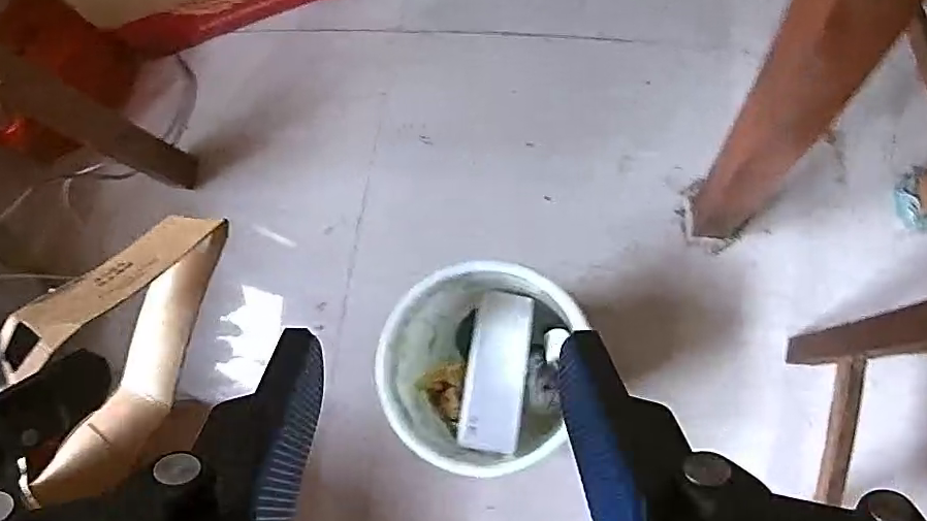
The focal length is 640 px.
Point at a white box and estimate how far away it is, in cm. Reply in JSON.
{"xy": [500, 371], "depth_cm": 53.9}
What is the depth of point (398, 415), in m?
0.513
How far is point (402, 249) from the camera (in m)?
0.729
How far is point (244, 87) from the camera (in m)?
0.846
